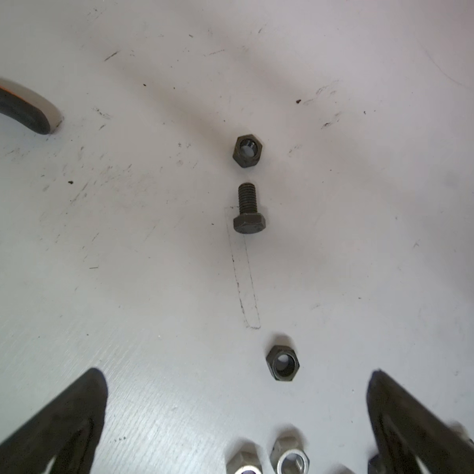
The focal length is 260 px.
[request] Which way, and how far, should the hand shift sideways to be centered on the black nut seen at 248,151, in centimeters? No need to be exact.
[reply] 1 cm right.
[request] Up or down in the image to point at the black nut seen at 248,151?
[reply] Up.
[request] find the forward offset of the black screw seen at 249,209 from the fingertips along the tool axis
[centimeters] No need to be exact.
[reply] About 12 cm.
[request] What forward advance puts the fingertips level with the black nut seen at 248,151, in centimeters? No need to be exact.
[reply] About 16 cm.
[request] Tell me if the black screw seen at 249,209 is further right than the fingers.
[reply] Yes.
[request] I want to point straight at the black screw seen at 249,209. In my camera view, up or down?
[reply] Up.
